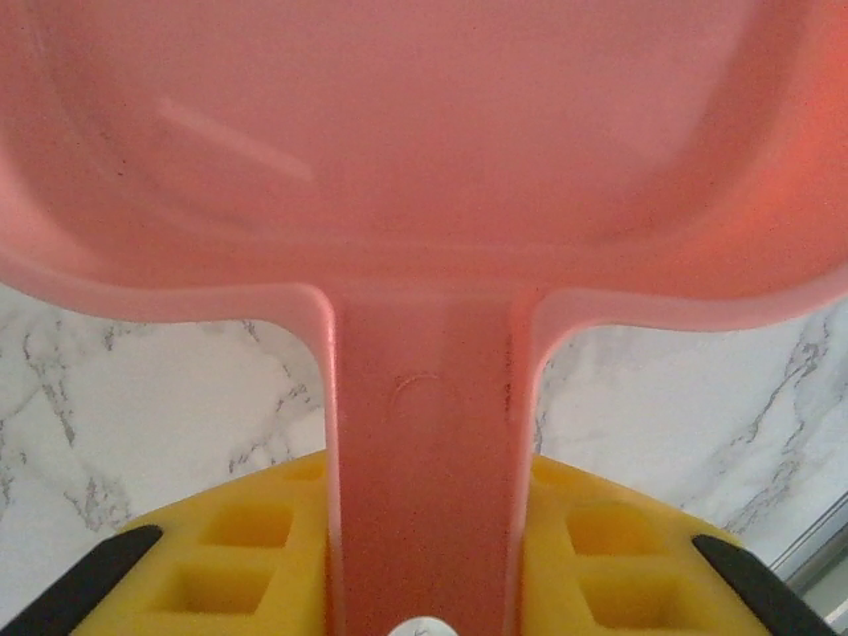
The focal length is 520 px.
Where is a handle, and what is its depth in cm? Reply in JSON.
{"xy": [431, 400], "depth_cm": 6.4}
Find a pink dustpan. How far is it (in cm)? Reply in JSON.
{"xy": [437, 186], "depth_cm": 9.2}
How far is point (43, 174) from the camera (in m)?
0.074
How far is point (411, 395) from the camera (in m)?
0.064
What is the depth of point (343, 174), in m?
0.091
